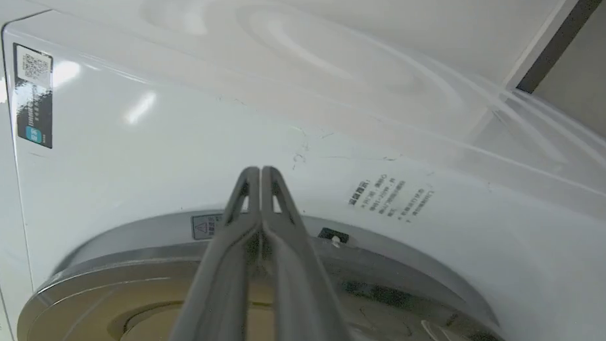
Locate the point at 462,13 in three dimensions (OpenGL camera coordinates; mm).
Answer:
(294, 292, -631)

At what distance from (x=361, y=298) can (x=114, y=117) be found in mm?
184

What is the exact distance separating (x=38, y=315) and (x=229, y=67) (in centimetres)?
24.3

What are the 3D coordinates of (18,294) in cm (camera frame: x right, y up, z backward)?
(-29.6, -13.1, -29.8)

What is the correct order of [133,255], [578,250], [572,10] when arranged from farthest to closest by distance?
1. [572,10]
2. [578,250]
3. [133,255]

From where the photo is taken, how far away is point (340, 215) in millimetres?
226

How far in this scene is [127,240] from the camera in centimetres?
21.5

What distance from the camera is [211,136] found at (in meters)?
0.19

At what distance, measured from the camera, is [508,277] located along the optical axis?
269mm

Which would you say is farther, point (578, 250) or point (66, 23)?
point (578, 250)

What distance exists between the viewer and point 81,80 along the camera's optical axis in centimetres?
16.8

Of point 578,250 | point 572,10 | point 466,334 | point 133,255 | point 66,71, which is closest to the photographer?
point 66,71

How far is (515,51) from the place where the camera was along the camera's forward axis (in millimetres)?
678

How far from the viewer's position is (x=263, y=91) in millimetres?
197

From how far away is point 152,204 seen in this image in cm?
21.8

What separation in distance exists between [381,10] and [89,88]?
1.911ft

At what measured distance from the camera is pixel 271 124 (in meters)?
0.18

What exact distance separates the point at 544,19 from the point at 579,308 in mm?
575

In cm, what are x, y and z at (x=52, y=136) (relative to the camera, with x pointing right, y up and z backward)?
(-16.4, 2.2, -19.1)

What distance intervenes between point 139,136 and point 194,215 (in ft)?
0.22

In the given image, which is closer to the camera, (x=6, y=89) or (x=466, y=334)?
(x=6, y=89)

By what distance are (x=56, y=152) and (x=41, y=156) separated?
1.6 cm

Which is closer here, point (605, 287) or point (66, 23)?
point (66, 23)
